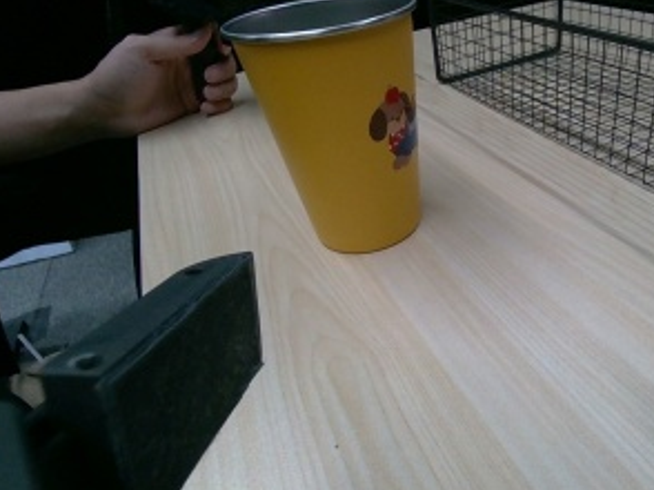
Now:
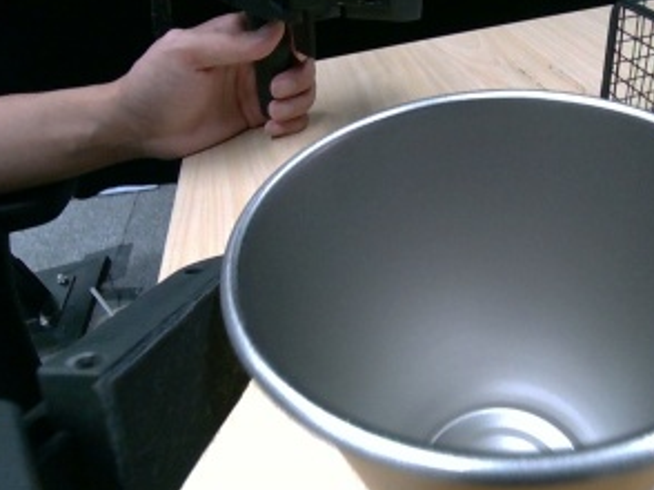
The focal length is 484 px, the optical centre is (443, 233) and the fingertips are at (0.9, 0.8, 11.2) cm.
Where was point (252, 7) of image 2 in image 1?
[192, 12]
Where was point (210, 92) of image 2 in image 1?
[159, 80]
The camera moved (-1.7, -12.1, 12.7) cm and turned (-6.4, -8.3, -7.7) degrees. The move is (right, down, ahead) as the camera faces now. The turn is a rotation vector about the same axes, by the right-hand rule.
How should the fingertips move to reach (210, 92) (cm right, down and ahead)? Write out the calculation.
In image 1: (159, 80)
Lens distortion: small
With the camera's turn undone = (159, 80) rotated by (6.4, 8.3, 7.7) degrees = (261, -1)
Disparity in y = -1 - 92 = -93 px
Pixels from centre = -1 - 233 = -234 px
Depth = (focal length · move down - pixels from centre · move ahead) / disparity = (484 · (-12.1) - (-234) · 12.7) / (-93) = (-5856.4 - (-2971.8)) / (-93) = -2884.6 / (-93) = 31.0 cm
Right of the camera = (x - centre x) · depth / focal length = (210 - 443) · 31.0 / 484 = -14.9 cm
Down from the camera = (y - centre y) · depth / focal length = (92 - 233) · 31.0 / 484 = -9.0 cm
From the fingertips = (right, down, depth) - fingertips = (-14.9, -9.0, 31.0) - (0.9, 0.8, 11.2) = (-15.8, -9.8, 19.8) cm
Would the fingertips close on that exact spot? no
